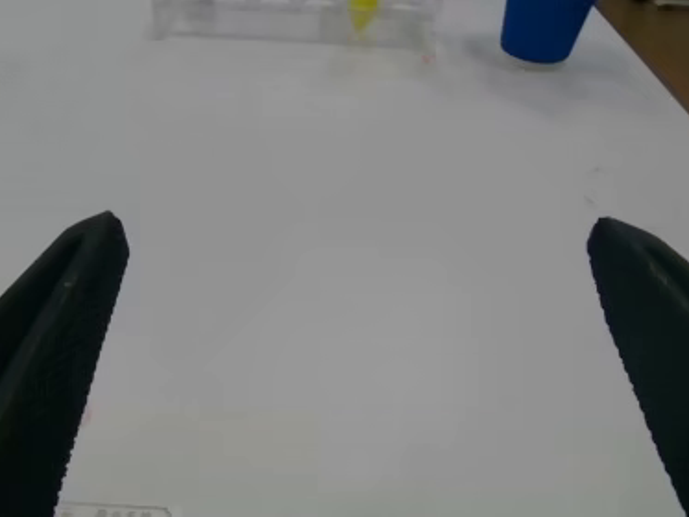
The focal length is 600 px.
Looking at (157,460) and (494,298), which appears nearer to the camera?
(157,460)

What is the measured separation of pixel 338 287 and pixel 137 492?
0.137 metres

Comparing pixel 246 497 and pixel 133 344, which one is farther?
pixel 133 344

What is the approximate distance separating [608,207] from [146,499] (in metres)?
0.311

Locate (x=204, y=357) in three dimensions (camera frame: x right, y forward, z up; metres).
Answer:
(-0.064, 0.268, -0.045)

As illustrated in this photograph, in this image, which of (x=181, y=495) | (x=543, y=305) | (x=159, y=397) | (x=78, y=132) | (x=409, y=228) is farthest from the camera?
(x=78, y=132)

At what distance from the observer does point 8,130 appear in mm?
388

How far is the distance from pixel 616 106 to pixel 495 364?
11.65 inches

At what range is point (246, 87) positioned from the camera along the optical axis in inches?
17.93

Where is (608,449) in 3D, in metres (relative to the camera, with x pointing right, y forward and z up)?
(0.110, 0.254, -0.080)

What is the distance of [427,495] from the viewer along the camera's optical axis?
231mm

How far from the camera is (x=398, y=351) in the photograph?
281mm

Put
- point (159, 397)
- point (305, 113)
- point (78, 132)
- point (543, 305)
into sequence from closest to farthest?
point (159, 397)
point (543, 305)
point (78, 132)
point (305, 113)

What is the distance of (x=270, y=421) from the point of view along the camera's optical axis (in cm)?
24.8

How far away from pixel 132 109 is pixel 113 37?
0.401ft

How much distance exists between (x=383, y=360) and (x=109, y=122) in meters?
0.261

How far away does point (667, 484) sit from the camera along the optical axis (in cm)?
24.5

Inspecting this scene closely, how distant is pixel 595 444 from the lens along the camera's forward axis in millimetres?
255

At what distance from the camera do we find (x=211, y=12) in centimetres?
50.9

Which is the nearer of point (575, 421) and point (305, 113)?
point (575, 421)

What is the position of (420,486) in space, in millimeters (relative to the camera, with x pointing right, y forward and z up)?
(29, 233, -88)

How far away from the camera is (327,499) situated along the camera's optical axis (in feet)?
0.740

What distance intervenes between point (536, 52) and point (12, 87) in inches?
16.30
